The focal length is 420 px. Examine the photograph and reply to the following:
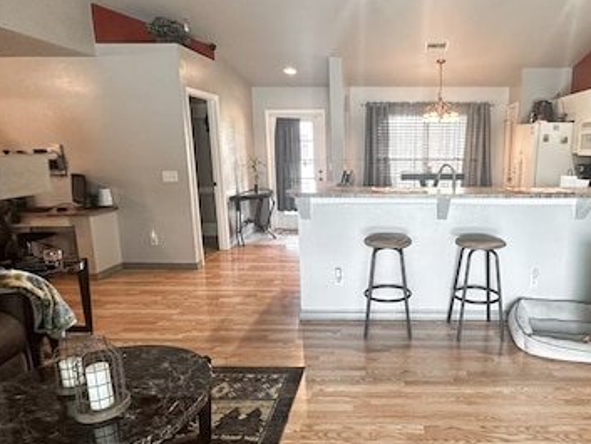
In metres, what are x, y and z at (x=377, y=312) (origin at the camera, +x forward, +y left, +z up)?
(3.34, -0.70, -0.74)

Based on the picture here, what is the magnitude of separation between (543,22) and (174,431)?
5037 mm

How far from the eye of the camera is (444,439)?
1.85 meters

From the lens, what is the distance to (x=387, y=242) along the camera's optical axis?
2.92 metres

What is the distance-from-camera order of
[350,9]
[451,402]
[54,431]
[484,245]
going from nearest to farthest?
1. [54,431]
2. [451,402]
3. [484,245]
4. [350,9]

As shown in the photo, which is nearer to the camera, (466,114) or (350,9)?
(350,9)

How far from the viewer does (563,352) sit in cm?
236

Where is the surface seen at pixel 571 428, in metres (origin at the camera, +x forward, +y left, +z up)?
(1.79, -1.36, -1.02)

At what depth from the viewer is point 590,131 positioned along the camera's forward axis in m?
4.14

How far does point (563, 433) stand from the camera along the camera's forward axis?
177cm

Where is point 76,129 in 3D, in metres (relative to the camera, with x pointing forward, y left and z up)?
(5.11, 2.23, 0.97)

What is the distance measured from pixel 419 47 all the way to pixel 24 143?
4.55 m

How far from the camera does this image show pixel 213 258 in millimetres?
5634

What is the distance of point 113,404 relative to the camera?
163cm

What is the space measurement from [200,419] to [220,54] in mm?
4889

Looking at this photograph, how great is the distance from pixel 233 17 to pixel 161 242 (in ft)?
8.48

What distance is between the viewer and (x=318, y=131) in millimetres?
7053

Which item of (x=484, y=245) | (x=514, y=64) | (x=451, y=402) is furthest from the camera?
(x=514, y=64)

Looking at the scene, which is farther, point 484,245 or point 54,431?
point 484,245

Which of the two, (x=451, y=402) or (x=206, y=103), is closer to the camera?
(x=451, y=402)

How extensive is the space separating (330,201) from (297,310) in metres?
1.00

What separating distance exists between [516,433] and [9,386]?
2186 mm

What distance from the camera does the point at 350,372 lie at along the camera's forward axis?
2.53 meters
